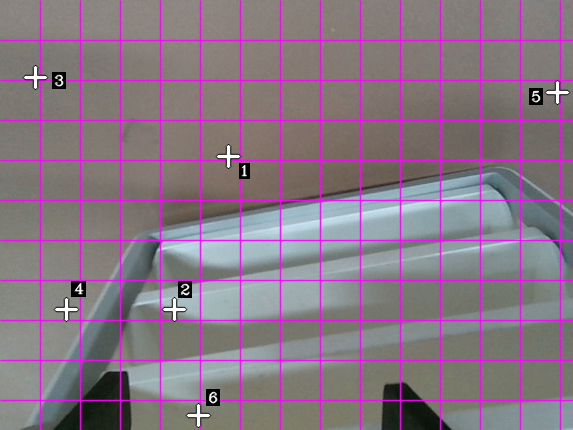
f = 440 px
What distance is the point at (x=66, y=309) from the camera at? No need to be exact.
Approximately 396 millimeters

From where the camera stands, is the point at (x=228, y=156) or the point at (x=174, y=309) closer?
The point at (x=174, y=309)

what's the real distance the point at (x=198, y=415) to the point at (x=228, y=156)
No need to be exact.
Approximately 180 millimeters

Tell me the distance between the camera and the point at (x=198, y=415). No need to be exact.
Approximately 217 millimeters

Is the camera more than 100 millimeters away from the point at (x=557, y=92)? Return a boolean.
True

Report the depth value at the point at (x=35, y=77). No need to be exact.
Approximately 303 millimeters

